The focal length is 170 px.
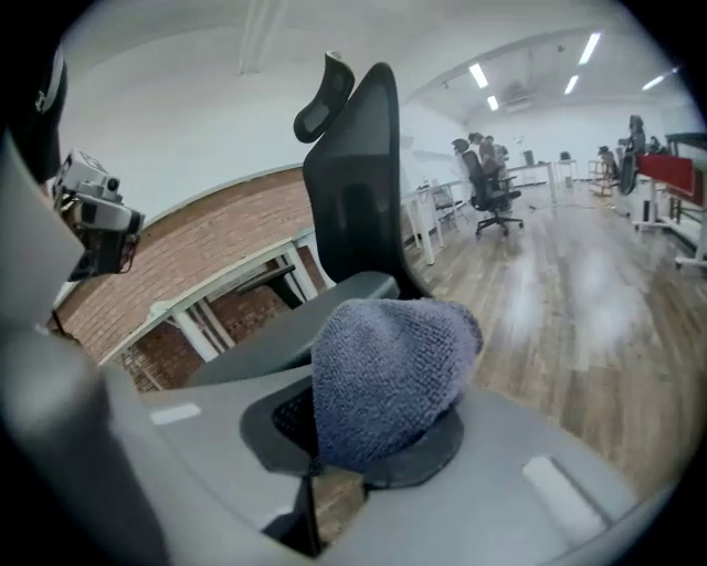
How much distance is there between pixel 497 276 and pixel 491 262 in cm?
26.2

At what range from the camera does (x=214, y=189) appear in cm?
100.4

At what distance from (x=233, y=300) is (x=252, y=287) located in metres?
0.99

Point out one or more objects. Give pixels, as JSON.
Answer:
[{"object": "blue-grey cloth", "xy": [387, 377]}]

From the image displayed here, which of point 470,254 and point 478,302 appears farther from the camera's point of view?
point 470,254

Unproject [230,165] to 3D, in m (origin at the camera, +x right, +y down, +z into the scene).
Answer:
(-1.073, -0.984, 1.019)

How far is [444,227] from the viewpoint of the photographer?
8.912 feet

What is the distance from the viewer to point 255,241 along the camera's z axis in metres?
1.34

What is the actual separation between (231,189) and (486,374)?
214.0 centimetres

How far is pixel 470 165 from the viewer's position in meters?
1.41

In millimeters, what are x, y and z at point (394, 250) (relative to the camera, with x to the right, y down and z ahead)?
(73, -62, 319)

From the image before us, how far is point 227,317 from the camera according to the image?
4.003 feet

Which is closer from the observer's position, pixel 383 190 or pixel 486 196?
pixel 383 190

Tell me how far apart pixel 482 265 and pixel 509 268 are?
23.8cm

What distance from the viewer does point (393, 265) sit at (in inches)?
13.27

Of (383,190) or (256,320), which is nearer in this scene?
(383,190)

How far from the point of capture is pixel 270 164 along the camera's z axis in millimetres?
1213

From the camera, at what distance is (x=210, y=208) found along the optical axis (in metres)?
1.07
